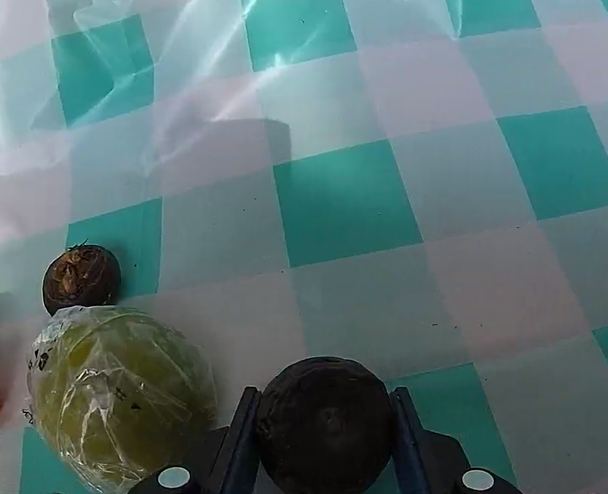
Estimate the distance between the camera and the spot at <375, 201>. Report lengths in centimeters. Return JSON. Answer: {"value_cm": 18.0}
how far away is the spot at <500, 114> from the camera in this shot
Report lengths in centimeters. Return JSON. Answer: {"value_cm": 18.6}
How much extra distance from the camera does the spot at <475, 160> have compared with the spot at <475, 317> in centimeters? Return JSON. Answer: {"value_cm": 3.8}
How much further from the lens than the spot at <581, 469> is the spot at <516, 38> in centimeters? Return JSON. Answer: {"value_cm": 9.5}
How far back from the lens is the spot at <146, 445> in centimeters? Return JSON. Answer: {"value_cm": 9.9}
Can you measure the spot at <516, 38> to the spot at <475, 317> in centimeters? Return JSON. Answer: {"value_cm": 16.4}
